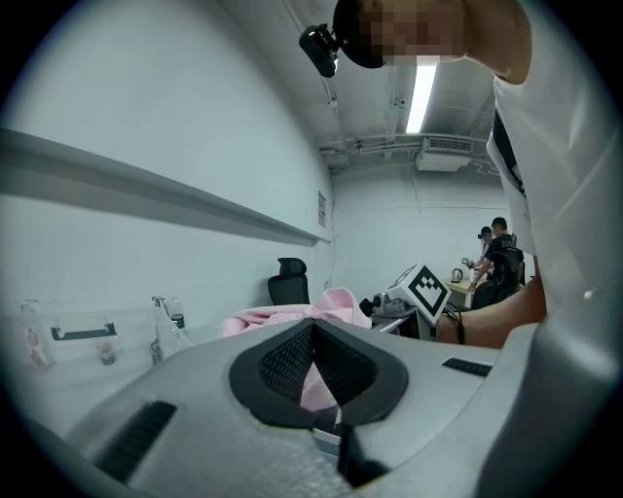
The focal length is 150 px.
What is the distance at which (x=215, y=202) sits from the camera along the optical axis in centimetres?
74.2

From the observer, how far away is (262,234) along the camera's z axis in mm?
1222

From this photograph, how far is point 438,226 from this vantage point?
2.19 metres

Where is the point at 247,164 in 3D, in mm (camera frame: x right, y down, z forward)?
(-413, -536, 852)

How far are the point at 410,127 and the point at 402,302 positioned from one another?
2.27 m

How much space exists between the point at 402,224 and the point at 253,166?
255.4 centimetres

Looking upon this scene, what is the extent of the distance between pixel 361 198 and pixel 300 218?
1.69 m

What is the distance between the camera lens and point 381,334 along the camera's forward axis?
0.257 ft

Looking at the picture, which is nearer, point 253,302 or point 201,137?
point 201,137

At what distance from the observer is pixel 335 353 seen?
3.05 inches

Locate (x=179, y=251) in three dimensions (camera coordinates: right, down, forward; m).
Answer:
(-0.662, 0.024, 0.602)

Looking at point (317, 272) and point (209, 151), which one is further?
point (317, 272)

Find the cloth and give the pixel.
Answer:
[292,312]

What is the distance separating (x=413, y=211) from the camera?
2364 millimetres

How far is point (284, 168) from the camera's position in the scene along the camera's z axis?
4.182 ft

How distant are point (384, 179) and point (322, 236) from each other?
172.2 cm

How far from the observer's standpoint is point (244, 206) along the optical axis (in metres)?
0.84
